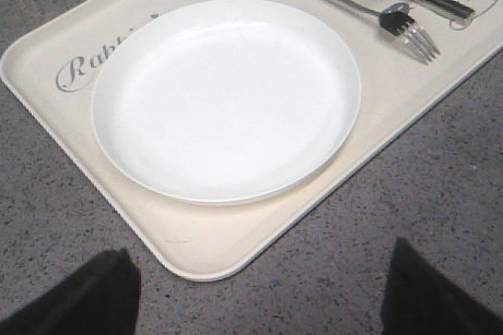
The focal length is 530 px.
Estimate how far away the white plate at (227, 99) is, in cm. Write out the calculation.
True span ≈ 18.0 cm
Edges: (93, 101), (359, 101)
Span in the image = 359 - 93 = 266 px
Depth = focal length × true span / span in the image = 530 × 18.0 / 266 = 35.9 cm
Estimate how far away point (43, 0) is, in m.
0.47
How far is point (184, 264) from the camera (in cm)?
31.3
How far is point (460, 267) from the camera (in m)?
0.30
